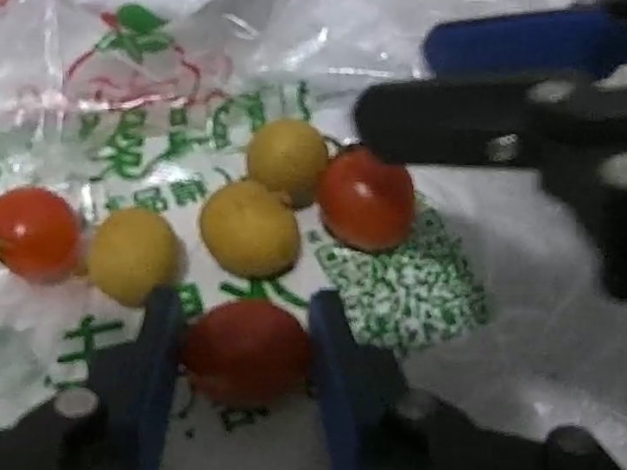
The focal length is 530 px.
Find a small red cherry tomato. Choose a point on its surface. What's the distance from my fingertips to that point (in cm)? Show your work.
Where the fingertips would meet: at (239, 311), depth ≈ 13.1 cm
Small red cherry tomato: at (245, 359), depth ≈ 10.6 cm
Ahead = object depth − fingertip depth = 10.6 − 13.1 = -2.5 cm
Right of the fingertips ≈ 0.1 cm
Down from the fingertips ≈ 0.4 cm
Distance = √(ahead² + right² + down²) = √((-2.5)² + 0.1² + 0.4²) = 2.5 cm
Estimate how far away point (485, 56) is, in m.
0.127
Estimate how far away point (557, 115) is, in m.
0.069
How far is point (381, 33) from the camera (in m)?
0.171
